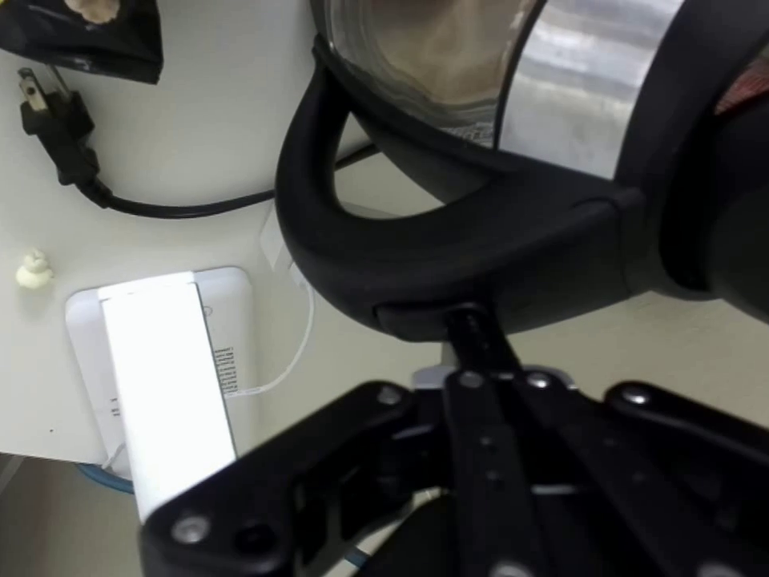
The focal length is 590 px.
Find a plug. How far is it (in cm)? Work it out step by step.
Position in the image: (56, 117)
Edges: (33, 72), (93, 201)
Apparent size = √((93 - 33)² + (201 - 72)²) = 142 px
Actual size ≈ 6.4 cm
Depth = focal length × actual size / apparent size = 590 × 6.4 / 142 = 26.6 cm
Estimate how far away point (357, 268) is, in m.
0.18
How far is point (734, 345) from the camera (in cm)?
38.0
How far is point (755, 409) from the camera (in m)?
0.36
